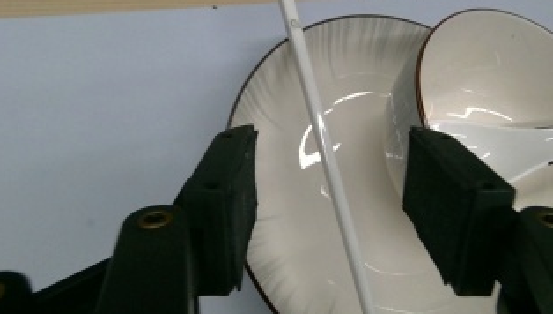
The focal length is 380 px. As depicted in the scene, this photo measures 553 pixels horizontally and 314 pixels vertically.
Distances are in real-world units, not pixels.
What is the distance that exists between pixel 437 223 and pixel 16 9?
245 millimetres

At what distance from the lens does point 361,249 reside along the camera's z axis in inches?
7.15

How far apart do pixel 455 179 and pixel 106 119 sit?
16.2 cm

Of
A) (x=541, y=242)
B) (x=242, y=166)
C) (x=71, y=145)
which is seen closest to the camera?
(x=541, y=242)

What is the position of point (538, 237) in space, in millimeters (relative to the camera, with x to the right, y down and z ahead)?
(47, 14, 64)

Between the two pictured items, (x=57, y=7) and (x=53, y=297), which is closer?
(x=53, y=297)

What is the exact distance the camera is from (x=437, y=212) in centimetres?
8.7

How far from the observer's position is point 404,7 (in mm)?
254

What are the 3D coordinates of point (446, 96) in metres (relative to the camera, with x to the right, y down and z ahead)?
(0.087, -0.031, 0.189)

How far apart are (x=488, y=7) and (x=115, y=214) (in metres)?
0.287

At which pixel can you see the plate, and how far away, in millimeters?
(286, 112), 193 millimeters

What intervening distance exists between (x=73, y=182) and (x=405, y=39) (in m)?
0.183

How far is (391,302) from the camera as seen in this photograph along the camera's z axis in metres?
0.174

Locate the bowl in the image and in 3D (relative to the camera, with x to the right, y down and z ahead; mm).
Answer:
(497, 78), at (113, -40, 186)

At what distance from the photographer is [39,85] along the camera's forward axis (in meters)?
0.186

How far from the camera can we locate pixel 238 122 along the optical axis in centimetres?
16.8

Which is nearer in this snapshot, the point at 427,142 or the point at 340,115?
the point at 427,142

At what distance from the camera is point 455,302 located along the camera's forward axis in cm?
17.7

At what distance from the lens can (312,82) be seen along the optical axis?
19.2 cm
